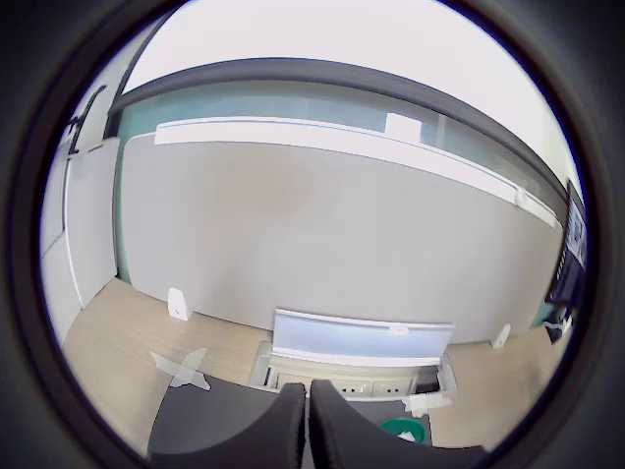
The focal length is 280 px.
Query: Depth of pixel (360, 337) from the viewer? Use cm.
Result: 40.8
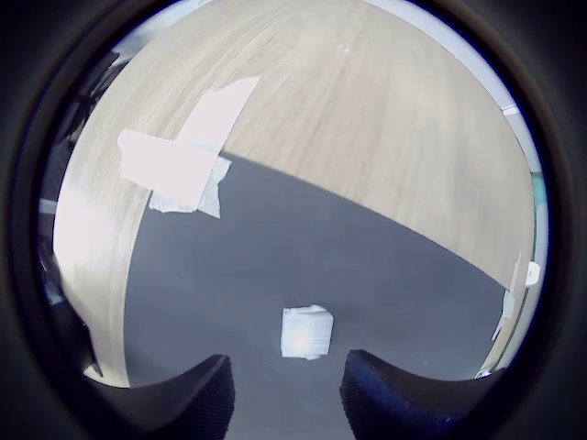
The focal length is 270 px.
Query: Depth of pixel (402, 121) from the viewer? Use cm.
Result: 14.7
